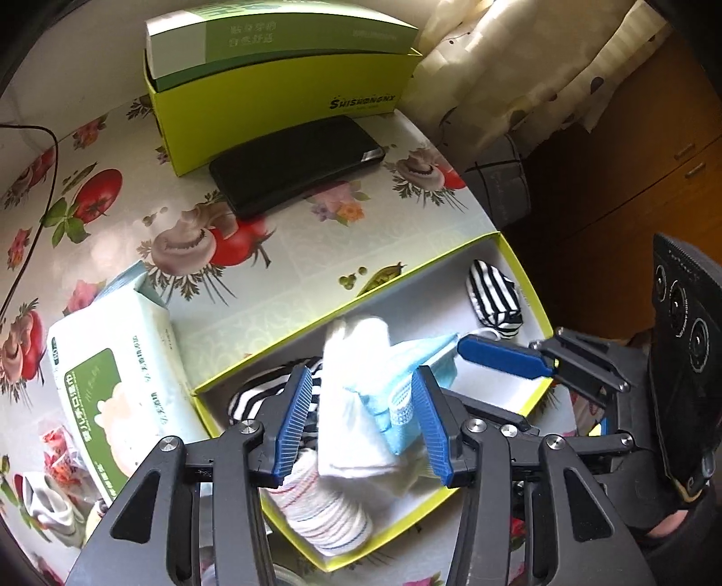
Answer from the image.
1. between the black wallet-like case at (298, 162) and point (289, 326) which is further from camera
the black wallet-like case at (298, 162)
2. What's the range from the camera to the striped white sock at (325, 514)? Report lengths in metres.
0.124 metres
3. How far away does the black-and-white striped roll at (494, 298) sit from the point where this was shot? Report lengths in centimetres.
22.4 centimetres
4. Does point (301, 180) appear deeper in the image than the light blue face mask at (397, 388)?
yes
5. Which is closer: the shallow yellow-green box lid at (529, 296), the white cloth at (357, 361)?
the white cloth
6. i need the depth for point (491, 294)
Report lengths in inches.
8.9 inches
